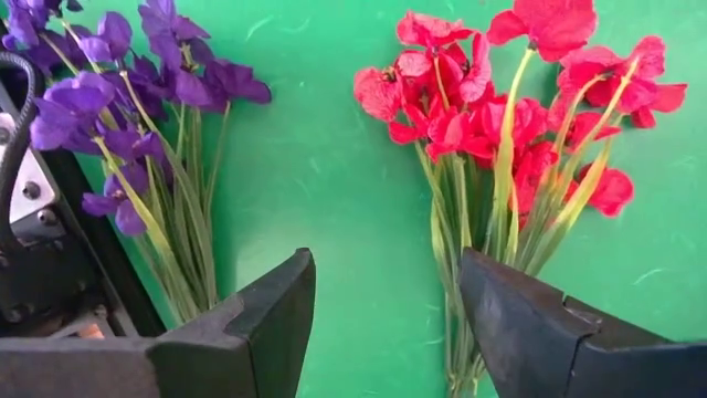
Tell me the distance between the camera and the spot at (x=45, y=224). approximately 182 mm
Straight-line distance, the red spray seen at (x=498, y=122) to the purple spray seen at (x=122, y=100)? approximately 169 mm
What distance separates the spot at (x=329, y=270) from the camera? approximately 202 mm
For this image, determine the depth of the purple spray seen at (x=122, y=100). approximately 162 mm
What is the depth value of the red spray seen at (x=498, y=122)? approximately 153 mm
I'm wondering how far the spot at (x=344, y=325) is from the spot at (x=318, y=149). approximately 102 mm
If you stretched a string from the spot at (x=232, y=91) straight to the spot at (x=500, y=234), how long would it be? approximately 149 mm
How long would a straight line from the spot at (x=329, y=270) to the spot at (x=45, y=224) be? approximately 149 mm
